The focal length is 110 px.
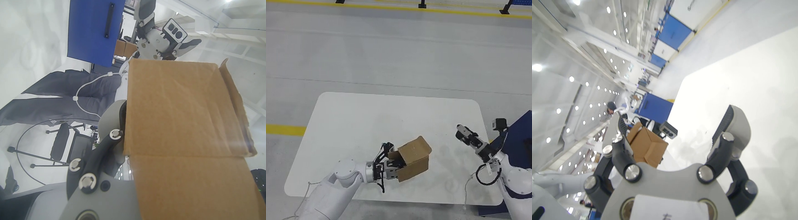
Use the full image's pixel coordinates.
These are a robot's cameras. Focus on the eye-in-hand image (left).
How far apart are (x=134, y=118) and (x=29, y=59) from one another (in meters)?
0.306

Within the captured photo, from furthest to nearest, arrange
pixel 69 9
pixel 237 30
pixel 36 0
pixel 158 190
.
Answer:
pixel 237 30, pixel 69 9, pixel 36 0, pixel 158 190

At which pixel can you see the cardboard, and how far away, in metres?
(184,118), 0.078 metres

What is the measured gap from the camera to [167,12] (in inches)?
225.18

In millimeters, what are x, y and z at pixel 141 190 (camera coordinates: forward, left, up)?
(56, -4, -42)

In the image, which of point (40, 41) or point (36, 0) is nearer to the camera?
point (36, 0)

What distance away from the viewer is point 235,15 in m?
4.163

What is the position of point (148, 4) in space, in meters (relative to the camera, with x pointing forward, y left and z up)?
(0.195, -0.029, 0.199)

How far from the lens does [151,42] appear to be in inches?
9.49

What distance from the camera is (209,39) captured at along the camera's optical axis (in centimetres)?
552.1

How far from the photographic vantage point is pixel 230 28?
436.3 cm

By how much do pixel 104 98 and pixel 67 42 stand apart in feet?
1.449

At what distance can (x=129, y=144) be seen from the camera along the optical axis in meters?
0.068

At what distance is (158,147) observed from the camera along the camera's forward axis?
0.221 ft

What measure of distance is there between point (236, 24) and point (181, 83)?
7202mm

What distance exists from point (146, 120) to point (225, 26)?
24.386ft

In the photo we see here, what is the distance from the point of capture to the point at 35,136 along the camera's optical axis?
1389 millimetres
